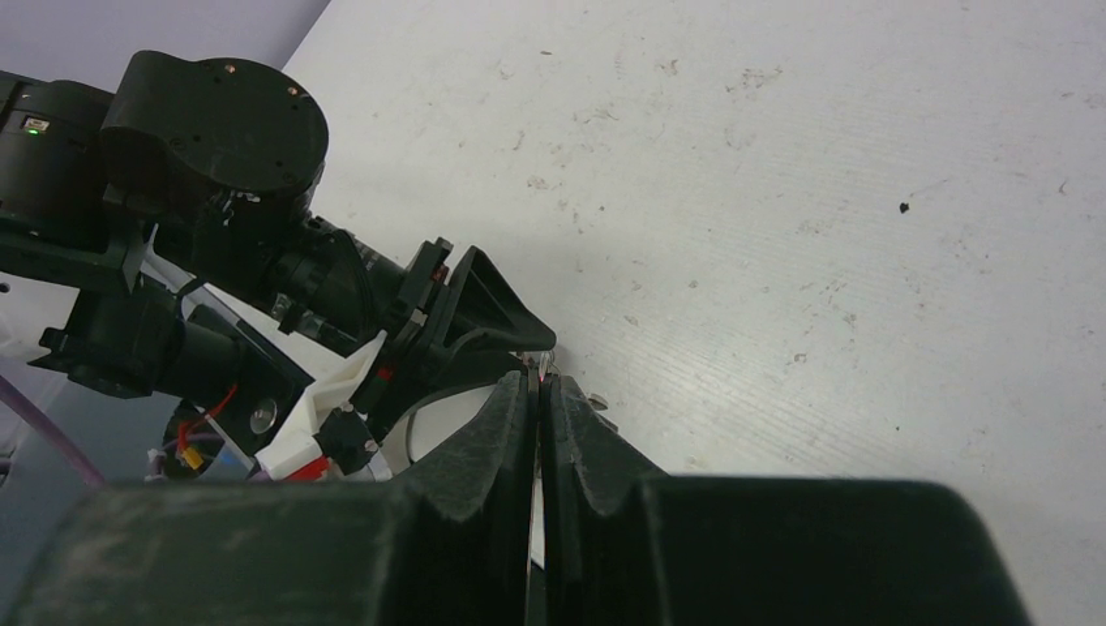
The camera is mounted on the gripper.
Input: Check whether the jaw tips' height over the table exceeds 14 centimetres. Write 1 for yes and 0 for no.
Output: 1
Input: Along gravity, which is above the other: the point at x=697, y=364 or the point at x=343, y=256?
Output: point at x=343, y=256
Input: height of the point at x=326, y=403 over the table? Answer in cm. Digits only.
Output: 15.6
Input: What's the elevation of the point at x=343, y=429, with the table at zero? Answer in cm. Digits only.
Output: 15.6
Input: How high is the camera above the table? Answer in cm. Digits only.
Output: 32.6
